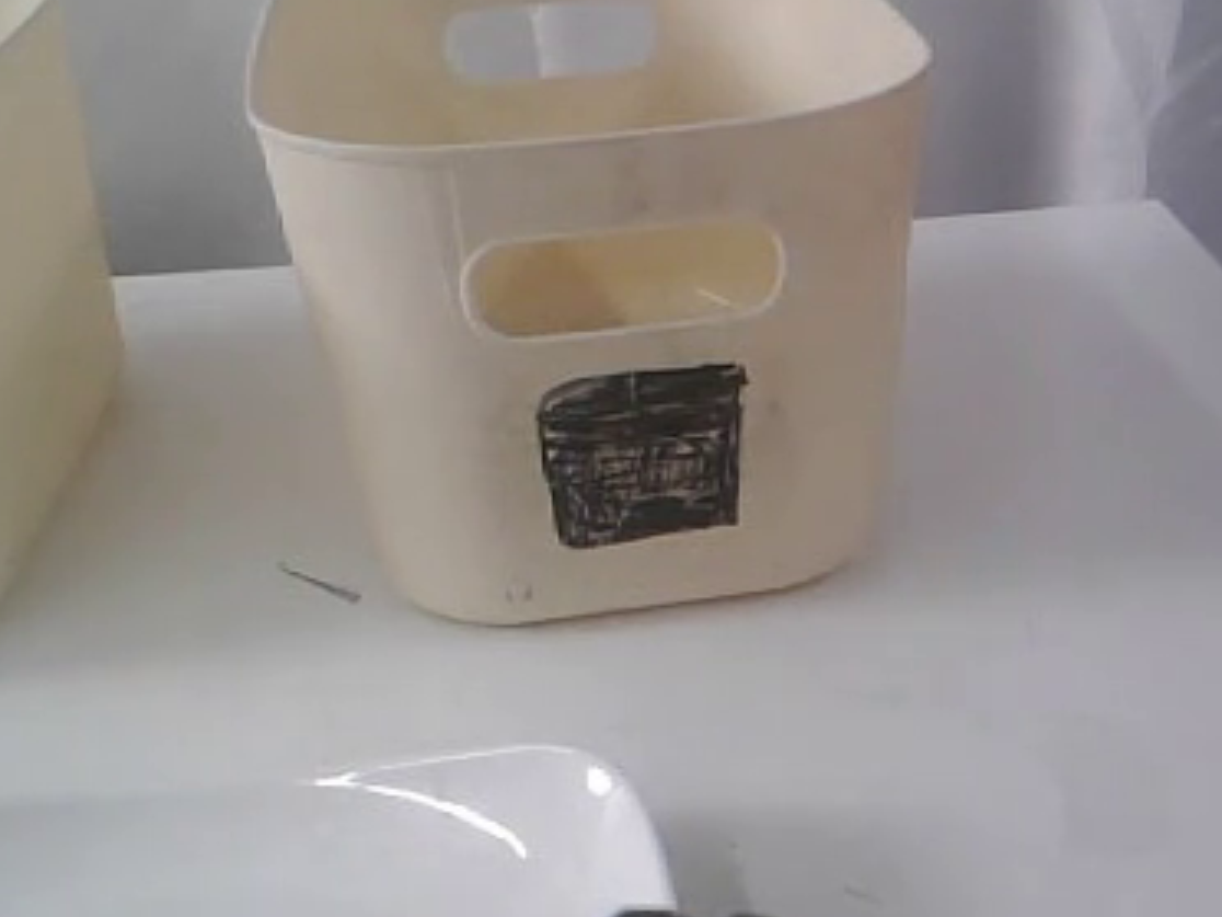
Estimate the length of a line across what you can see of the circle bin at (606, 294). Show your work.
True size ~ 15.1 cm
Opposite edges: (307, 296), (909, 241)
Size in pixels = sqrt((909 - 307)**2 + (296 - 241)**2) = 605 px
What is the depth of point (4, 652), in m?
0.471
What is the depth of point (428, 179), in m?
0.362
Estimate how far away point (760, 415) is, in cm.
42.0
